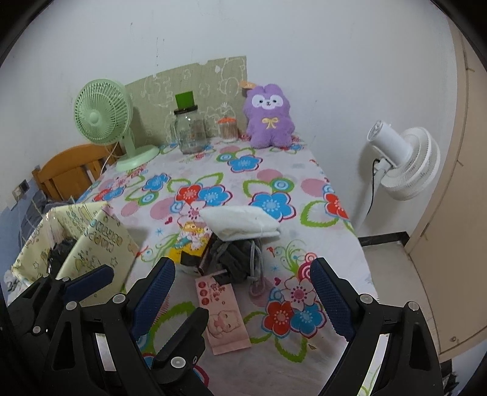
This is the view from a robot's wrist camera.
If both were moved onto an empty tray, which would take up less of its surface, the purple plush or the white soft roll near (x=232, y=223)?
The white soft roll
In a mirrored copy of this image, which would be further left, the green desk fan or the pink wipes pack?
The pink wipes pack
Seen by the camera, which item is not farther left, the green desk fan or the pink wipes pack?
The pink wipes pack
After setting the jaws for the purple plush and then reaching for the white soft roll, is the jaw gap too narrow or too wide?
Too wide
To slip past the cartoon-print box near (x=103, y=239) without contact, should the gripper travel along the left or right part of the frame?
Right
